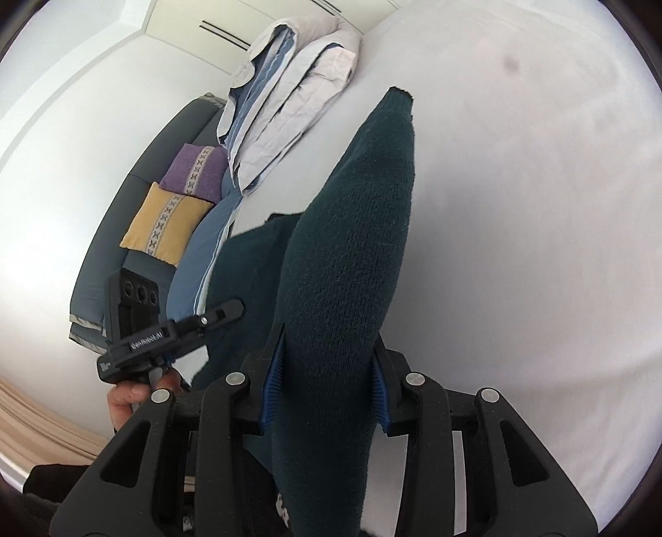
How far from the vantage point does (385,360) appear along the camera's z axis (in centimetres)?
10.0

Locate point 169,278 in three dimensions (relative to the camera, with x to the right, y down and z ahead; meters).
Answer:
(-0.865, 0.033, 1.222)

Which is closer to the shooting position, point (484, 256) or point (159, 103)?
point (484, 256)

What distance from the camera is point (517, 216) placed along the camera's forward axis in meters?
0.171

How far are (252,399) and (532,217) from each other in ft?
0.746

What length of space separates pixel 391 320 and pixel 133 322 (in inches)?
11.24

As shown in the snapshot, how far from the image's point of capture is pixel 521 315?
0.485 feet

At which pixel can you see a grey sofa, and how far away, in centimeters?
[108,256], 109.0 centimeters

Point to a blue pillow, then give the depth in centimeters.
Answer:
[206, 256], 107.3 centimeters

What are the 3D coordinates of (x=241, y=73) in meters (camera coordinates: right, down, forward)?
(-0.338, -0.783, 0.750)

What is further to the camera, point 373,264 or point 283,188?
point 283,188

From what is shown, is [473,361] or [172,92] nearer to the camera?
[473,361]

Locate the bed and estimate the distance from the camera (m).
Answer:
(538, 206), 0.156 m

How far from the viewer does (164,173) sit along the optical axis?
134.7 cm

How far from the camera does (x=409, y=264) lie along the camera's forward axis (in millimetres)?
254

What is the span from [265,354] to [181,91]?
2.480 meters

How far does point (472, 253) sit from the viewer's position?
20.2 centimetres

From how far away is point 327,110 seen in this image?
680 mm

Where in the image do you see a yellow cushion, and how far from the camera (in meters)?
(165, 223), 1.192 meters

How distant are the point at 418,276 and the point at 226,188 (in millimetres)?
1319

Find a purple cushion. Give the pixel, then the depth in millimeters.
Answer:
(194,169), 1323 millimeters

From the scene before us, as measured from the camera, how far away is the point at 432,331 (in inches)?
8.11
